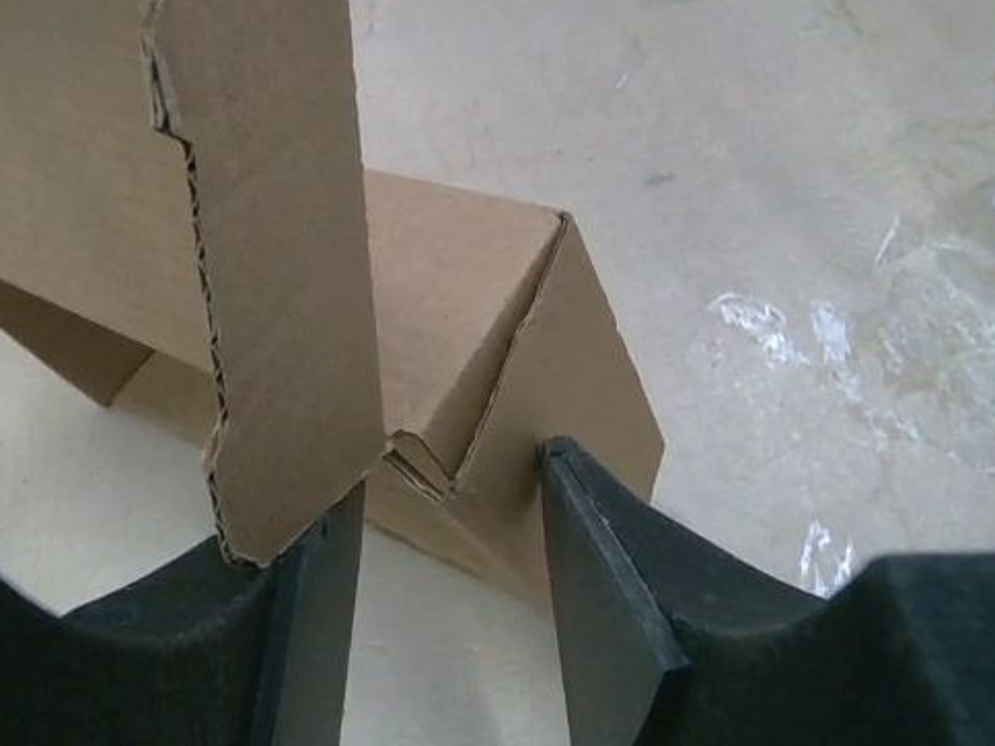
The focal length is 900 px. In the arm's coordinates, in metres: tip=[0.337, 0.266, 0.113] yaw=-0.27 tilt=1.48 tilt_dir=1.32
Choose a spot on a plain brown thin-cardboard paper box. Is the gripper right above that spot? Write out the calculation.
Plain brown thin-cardboard paper box: pixel (75, 103)
Spot straight below the gripper: (453, 422)
Error right in the picture ≈ -0.060 m
Error up in the picture ≈ 0.047 m
Picture right, in the arm's axes = (cos(yaw), sin(yaw)) = (cos(-0.27), sin(-0.27)) = (0.964, -0.267)
Picture up, in the arm's axes = (-sin(yaw), cos(yaw)) = (0.267, 0.964)
Move = error right × picture right + error up × picture up = -0.060 × (0.964, -0.267) + 0.047 × (0.267, 0.964) = (-0.045, 0.061) m
New position = tip + move = (0.337, 0.266) + (-0.045, 0.061) = (0.292, 0.327) m
Length of the move = √((-0.045)² + 0.061²) = 0.076 m
Lined up (within 0.02 m)? 0.076 ≥ 0.02, so no
